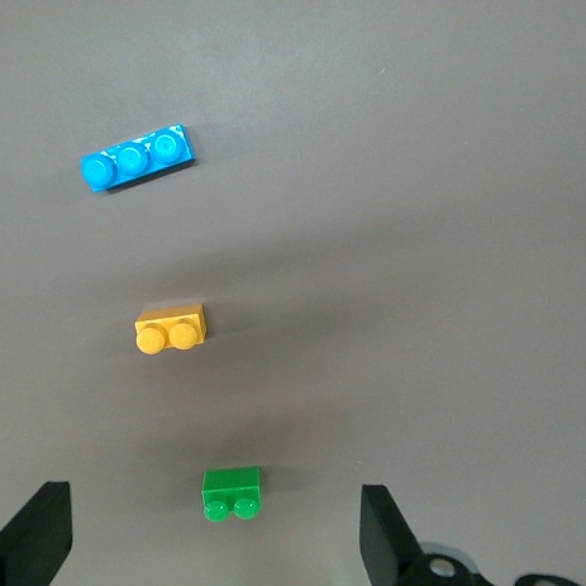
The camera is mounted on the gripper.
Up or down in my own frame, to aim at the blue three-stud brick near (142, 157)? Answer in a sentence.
In this camera frame, the fingers aim at the blue three-stud brick near (142, 157) once they move up.
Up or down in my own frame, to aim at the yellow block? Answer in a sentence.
In this camera frame, the fingers aim at the yellow block once they move up.
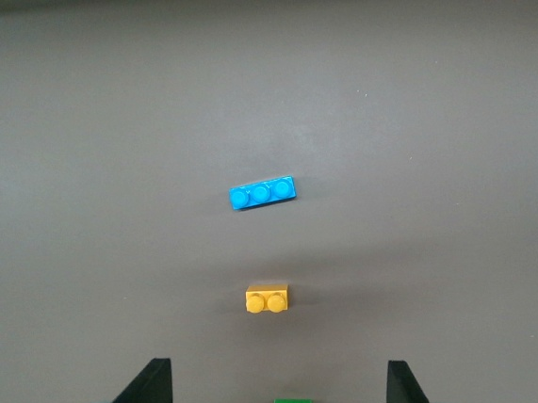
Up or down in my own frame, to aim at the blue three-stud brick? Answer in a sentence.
In this camera frame, the fingers aim at the blue three-stud brick once they move up.
